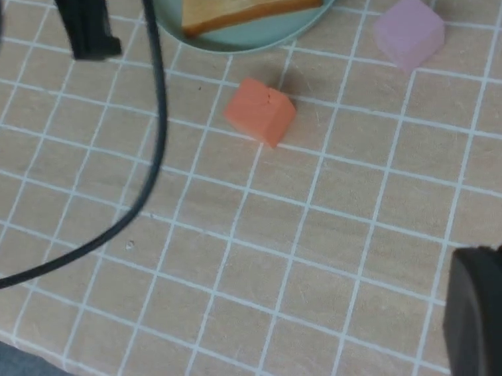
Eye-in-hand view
Measured across, the orange-red block @ column 260, row 111 comes to five centimetres.
The distance separating the pink block @ column 408, row 31 and the orange-red block @ column 260, row 111 is roughly twelve centimetres.
To fit around the pink block @ column 408, row 31, the fingers should spread four centimetres.
